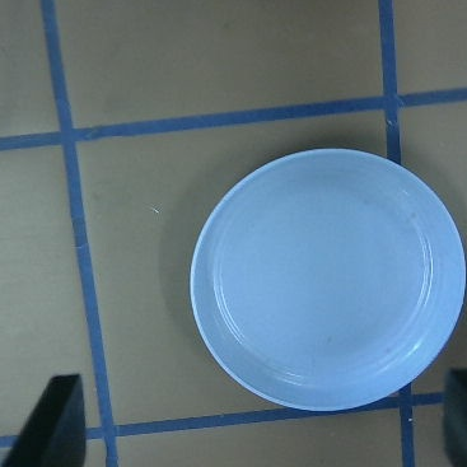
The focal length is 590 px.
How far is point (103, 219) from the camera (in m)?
0.45
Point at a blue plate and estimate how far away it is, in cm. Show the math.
Location: (328, 267)
Edges: (191, 279), (465, 279)
Size in pixels = 465 − 191 = 274 px
Actual size ≈ 19.8 cm
Depth = focal length × actual size / size in pixels = 590 × 19.8 / 274 = 42.6 cm
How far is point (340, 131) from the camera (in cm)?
43.5
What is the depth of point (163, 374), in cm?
46.6
